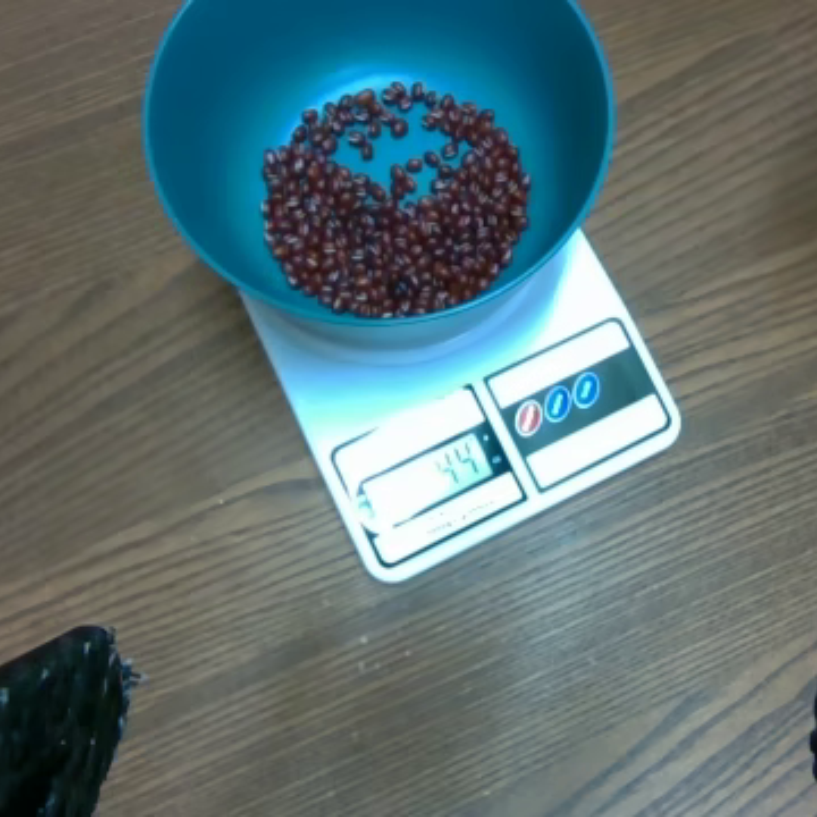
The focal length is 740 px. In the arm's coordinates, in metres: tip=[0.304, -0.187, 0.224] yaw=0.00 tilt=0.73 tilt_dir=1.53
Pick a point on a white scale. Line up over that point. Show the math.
White scale: pixel (468, 430)
Spot straight below the gripper: (456, 632)
Error right in the picture ≈ 0.003 m
Error up in the picture ≈ 0.085 m
Picture right, in the arm's axes = (cos(yaw), sin(yaw)) = (cos(0.00), sin(0.00)) = (1.000, 0.000)
Picture up, in the arm's axes = (-sin(yaw), cos(yaw)) = (0.000, 1.000)
Move = error right × picture right + error up × picture up = 0.003 × (1.000, 0.000) + 0.085 × (0.000, 1.000) = (0.003, 0.085) m
Goal = tip + move = (0.304, -0.187) + (0.003, 0.085) = (0.307, -0.102) m
Length of the move = √(0.003² + 0.085²) = 0.085 m
Lined up before moving (within 0.02 m)? 0.085 ≥ 0.02, so no
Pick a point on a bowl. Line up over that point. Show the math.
Bowl: pixel (257, 60)
Spot straight below the gripper: (456, 632)
Error right in the picture ≈ -0.088 m
Error up in the picture ≈ 0.225 m
Picture right, in the arm's axes = (cos(yaw), sin(yaw)) = (cos(0.00), sin(0.00)) = (1.000, 0.000)
Picture up, in the arm's axes = (-sin(yaw), cos(yaw)) = (0.000, 1.000)
Move = error right × picture right + error up × picture up = -0.088 × (1.000, 0.000) + 0.225 × (0.000, 1.000) = (-0.088, 0.225) m
Goal = tip + move = (0.304, -0.187) + (-0.088, 0.225) = (0.216, 0.038) m
Length of the move = √((-0.088)² + 0.225²) = 0.242 m
Lined up before moving (within 0.02 m)? 0.242 ≥ 0.02, so no
